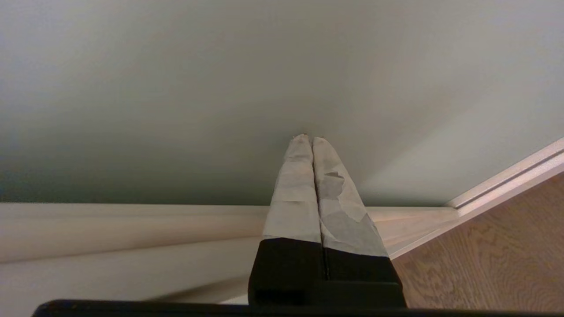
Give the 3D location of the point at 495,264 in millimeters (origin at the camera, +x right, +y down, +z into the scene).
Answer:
(505, 250, 668)

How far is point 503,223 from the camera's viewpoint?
0.672 meters

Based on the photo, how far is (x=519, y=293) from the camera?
2.088ft

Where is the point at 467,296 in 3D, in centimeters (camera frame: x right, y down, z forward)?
(45.2, 33.5, 68.9)

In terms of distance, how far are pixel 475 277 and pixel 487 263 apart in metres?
0.045

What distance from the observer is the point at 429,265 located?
2.436 ft

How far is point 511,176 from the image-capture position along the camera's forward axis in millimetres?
645

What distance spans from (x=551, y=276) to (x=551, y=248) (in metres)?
0.061

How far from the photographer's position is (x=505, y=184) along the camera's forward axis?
0.657 metres

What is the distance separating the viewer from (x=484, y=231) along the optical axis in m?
0.690

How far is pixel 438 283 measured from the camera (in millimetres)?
726

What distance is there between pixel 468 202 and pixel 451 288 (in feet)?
0.727

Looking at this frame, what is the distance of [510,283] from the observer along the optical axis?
2.125ft

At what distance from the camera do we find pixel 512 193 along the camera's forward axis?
66.3cm

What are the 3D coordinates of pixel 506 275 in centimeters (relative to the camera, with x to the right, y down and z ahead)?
(52.0, 27.1, 65.4)
